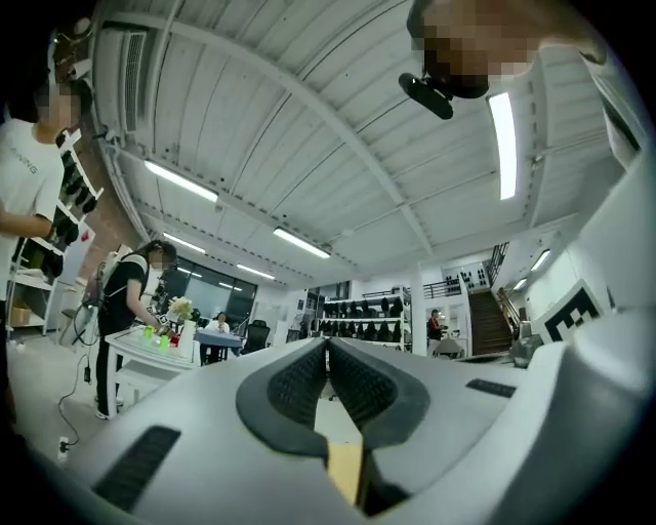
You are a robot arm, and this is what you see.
Tell me the distance from the viewpoint to the point at <239, 255>.
A. 3 ft
B. 13 ft
C. 6 ft
D. 1 ft
Answer:
B
Looking at this photo, what's the depth of the point at <230, 287>?
A. 31 ft
B. 8 ft
C. 16 ft
Answer:
C
What distance is the point at <345, 216> from the camera at?
A. 8 ft
B. 15 ft
Answer:
A
Can you tell how far the point at <258, 173> is from the camera?
A. 6 ft
B. 4 ft
C. 2 ft
D. 10 ft
Answer:
A
For the point at <262, 309> and the point at <272, 173>, whose distance to the camera is larger?
A. the point at <272, 173>
B. the point at <262, 309>
Answer:
B
How far from the camera would you say the point at <313, 132> is?
A. 9 ft
B. 4 ft
Answer:
B
How far apart, point to point, are the point at <272, 173> and the point at <345, 216>?
A. 4 ft
B. 3 ft
Answer:
A
